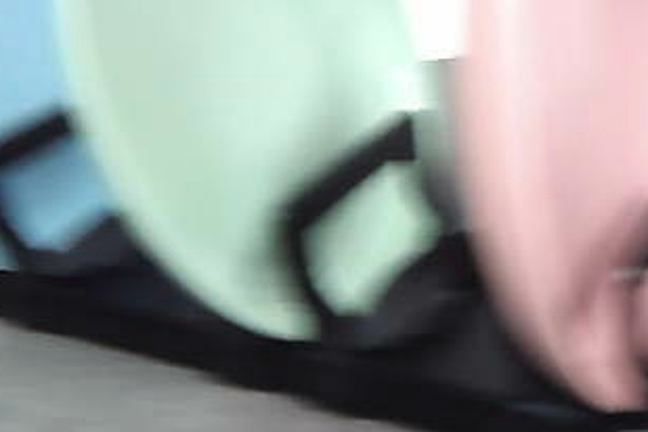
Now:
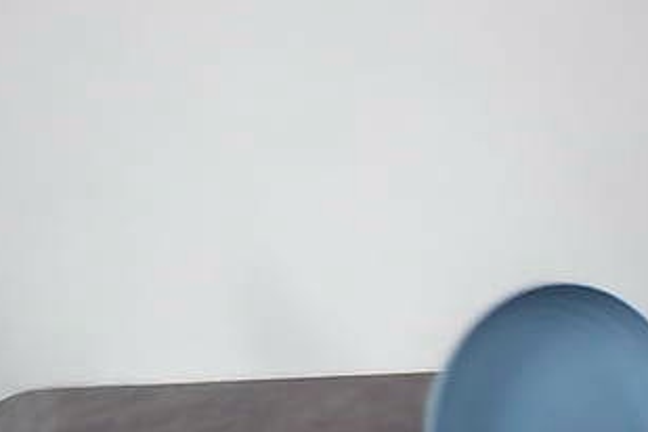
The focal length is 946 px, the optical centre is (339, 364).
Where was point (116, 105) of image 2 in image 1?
out of view
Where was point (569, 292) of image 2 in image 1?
out of view
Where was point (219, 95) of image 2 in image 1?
out of view
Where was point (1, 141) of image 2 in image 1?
out of view
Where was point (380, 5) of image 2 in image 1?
out of view
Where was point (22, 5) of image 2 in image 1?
out of view
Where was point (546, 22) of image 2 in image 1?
out of view
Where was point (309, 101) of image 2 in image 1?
out of view
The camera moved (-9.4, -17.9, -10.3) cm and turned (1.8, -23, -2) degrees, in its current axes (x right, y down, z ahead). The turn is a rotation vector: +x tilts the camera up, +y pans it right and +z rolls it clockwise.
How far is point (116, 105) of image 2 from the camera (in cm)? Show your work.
Same point in image 1: out of view, so can't triangulate
Depth by eye ≈ 88.9 cm
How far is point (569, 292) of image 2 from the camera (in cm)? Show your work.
Same point in image 1: out of view, so can't triangulate
Depth by eye ≈ 56.5 cm
